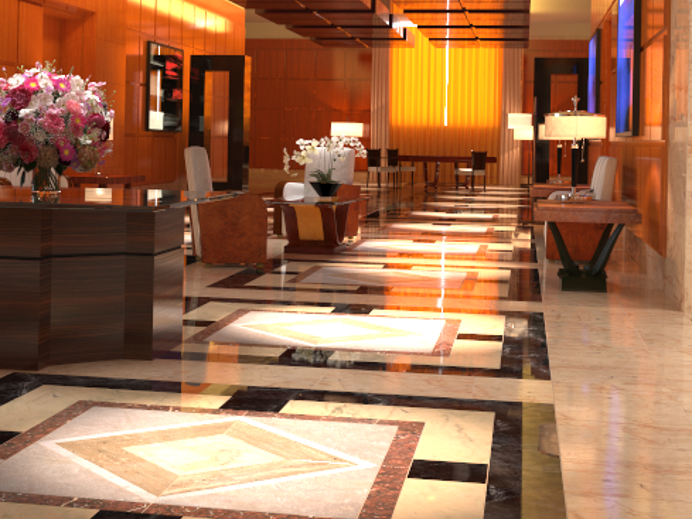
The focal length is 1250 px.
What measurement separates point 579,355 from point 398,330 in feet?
3.58

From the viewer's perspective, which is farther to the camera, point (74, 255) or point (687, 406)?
point (74, 255)

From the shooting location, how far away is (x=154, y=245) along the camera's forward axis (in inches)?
228

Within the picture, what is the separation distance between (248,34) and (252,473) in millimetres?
30057

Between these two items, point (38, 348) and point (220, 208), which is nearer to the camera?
point (38, 348)

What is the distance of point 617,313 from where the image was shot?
7959 mm

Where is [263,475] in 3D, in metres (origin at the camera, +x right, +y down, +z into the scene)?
(-0.25, 0.66, 3.93)

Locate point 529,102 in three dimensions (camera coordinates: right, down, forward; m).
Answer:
(4.72, -4.04, 32.25)

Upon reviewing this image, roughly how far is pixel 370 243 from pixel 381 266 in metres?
2.29

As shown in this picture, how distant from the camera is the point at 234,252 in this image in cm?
1000

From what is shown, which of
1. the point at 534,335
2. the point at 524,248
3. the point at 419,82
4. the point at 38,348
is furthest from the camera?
the point at 419,82

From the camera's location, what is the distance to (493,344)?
660 cm

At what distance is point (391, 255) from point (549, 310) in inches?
145

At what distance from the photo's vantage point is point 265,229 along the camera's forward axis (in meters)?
10.0

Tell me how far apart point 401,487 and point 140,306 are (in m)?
2.30

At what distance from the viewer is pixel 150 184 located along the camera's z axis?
800 inches

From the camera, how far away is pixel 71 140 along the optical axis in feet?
19.6

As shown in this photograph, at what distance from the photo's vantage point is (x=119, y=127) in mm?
18055

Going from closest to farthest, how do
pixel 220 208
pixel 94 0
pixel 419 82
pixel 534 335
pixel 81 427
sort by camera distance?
pixel 81 427, pixel 534 335, pixel 220 208, pixel 94 0, pixel 419 82

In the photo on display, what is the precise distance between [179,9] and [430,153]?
41.0 ft

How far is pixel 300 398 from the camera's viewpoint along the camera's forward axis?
5100mm

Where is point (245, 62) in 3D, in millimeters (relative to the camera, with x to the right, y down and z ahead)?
(-1745, -3414, 21553)

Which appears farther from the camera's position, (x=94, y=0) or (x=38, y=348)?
(x=94, y=0)
